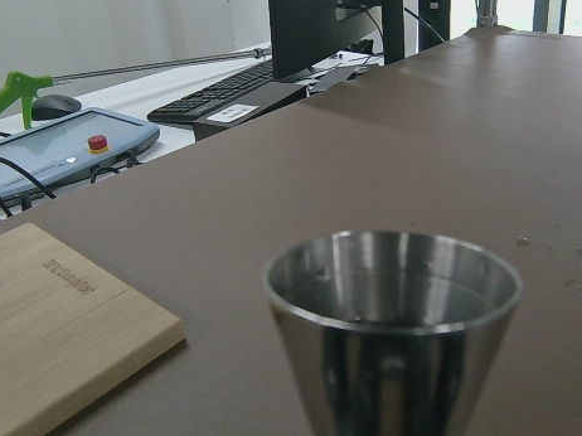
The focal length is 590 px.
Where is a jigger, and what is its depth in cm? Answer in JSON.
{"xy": [393, 319], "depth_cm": 12.2}
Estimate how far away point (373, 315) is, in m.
0.122
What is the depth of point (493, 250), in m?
0.488
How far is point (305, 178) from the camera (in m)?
0.648
